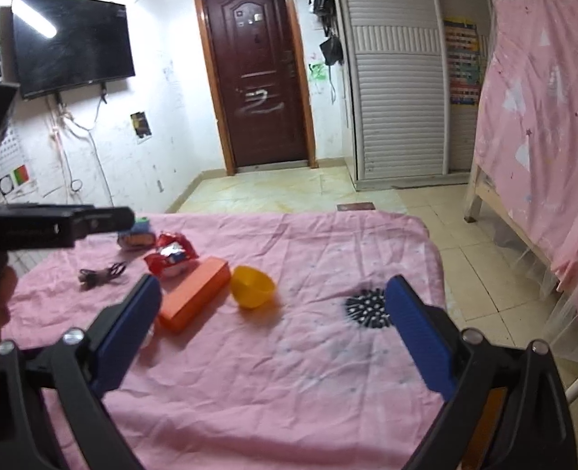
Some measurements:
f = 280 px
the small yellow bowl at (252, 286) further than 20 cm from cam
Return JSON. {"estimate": true}
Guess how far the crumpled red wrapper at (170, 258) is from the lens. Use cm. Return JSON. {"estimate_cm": 29.4}
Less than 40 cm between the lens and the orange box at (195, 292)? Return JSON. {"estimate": true}
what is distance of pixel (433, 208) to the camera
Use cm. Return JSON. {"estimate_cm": 175.5}
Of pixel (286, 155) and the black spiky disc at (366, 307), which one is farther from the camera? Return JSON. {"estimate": "pixel (286, 155)"}
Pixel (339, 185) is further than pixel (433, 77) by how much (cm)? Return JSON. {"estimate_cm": 67.0}
